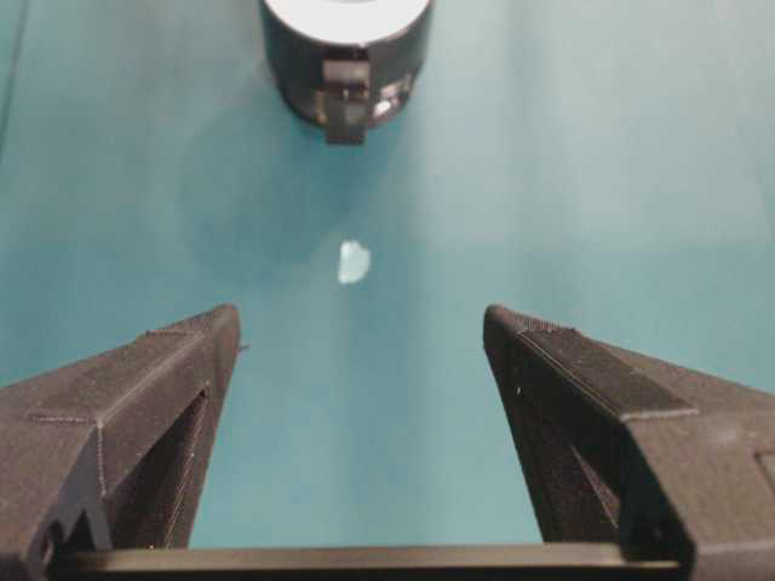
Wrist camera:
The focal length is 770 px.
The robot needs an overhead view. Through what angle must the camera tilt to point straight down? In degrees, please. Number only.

20

